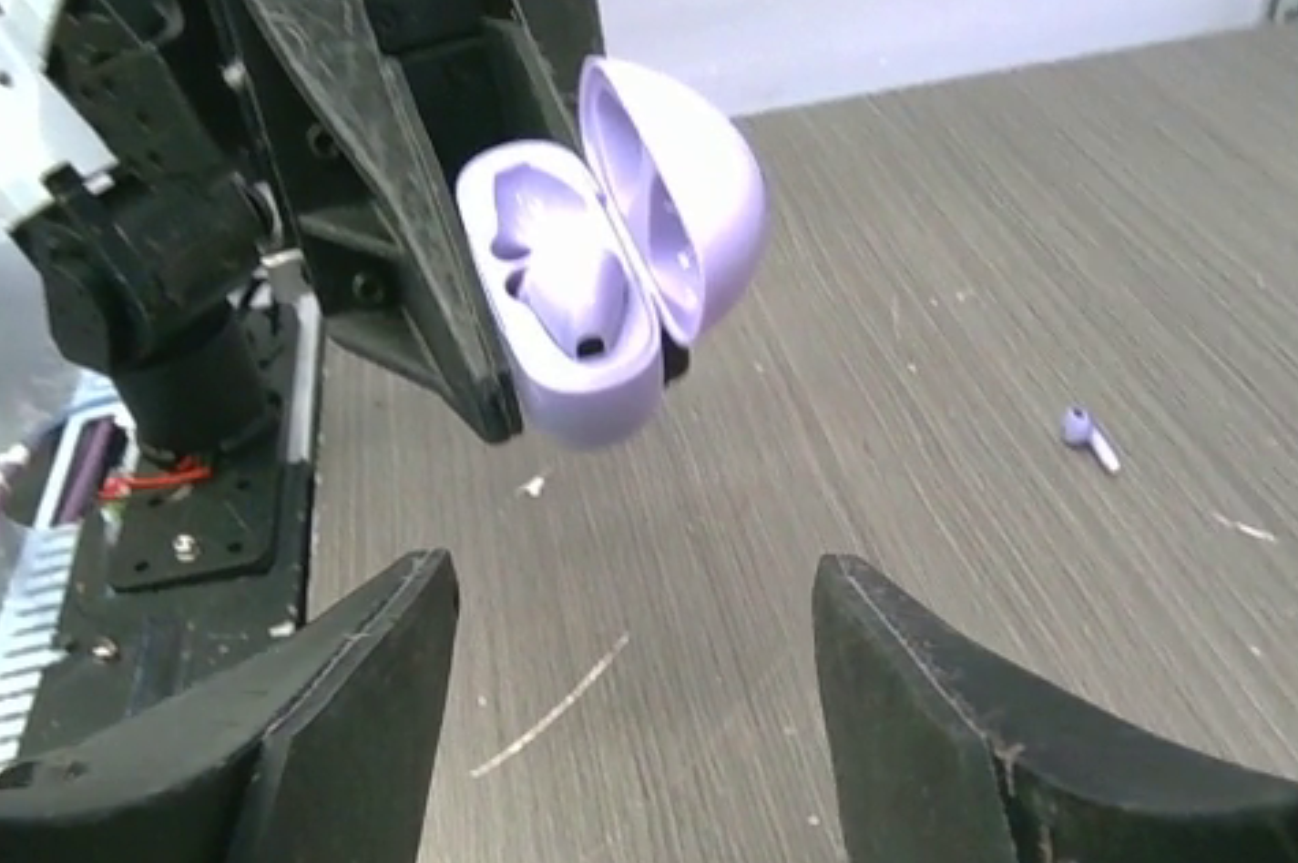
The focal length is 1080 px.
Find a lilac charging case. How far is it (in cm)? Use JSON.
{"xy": [621, 244], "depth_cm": 15.3}
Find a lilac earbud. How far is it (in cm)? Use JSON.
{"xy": [1083, 432], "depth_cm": 45.6}
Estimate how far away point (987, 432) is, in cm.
47.5
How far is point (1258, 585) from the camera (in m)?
0.40
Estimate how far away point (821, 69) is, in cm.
78.0
